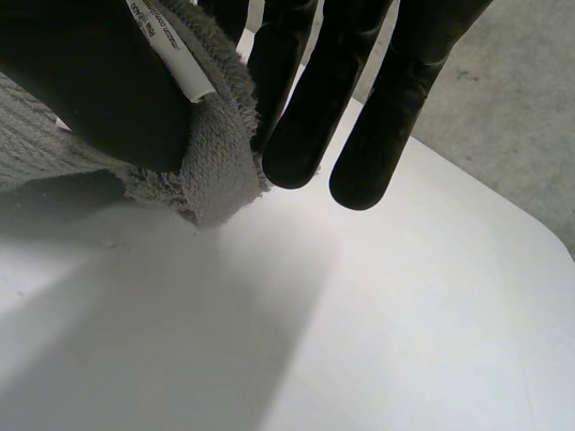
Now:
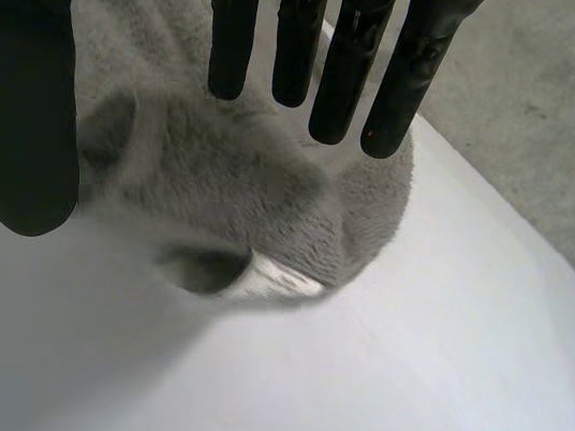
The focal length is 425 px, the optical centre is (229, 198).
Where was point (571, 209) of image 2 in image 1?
[528, 165]
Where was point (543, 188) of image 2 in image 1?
[495, 149]
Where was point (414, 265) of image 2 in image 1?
[307, 248]
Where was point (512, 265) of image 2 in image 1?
[455, 232]
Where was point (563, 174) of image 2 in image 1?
[511, 131]
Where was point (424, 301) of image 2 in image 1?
[312, 285]
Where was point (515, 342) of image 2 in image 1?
[443, 311]
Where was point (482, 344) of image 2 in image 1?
[392, 319]
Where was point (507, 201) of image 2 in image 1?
[465, 170]
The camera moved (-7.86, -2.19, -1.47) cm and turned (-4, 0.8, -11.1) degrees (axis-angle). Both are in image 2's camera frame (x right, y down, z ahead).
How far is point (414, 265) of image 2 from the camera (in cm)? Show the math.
In image 1: (307, 248)
Lens distortion: small
With the camera's turn undone = (307, 248) rotated by (4, -0.8, 11.1) degrees = (292, 232)
Shift in x = 292 - 414 = -122 px
Pixels from centre = 292 - 229 = 63 px
Depth = (focal length · move right - pixels from centre · move ahead) / shift = (425 · (-7.86) - 63 · (-1.47)) / (-122) = (-3340.5 - (-92.61)) / (-122) = -3247.89 / (-122) = 26.6 cm
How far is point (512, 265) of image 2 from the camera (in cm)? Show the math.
In image 1: (455, 232)
Lens distortion: small
With the camera's turn undone = (455, 232) rotated by (4, -0.8, 11.1) degrees = (438, 244)
Shift in x = 438 - 512 = -74 px
Pixels from centre = 438 - 229 = 209 px
Depth = (focal length · move right - pixels from centre · move ahead) / shift = (425 · (-7.86) - 209 · (-1.47)) / (-74) = (-3340.5 - (-307.23)) / (-74) = -3033.27 / (-74) = 41.0 cm
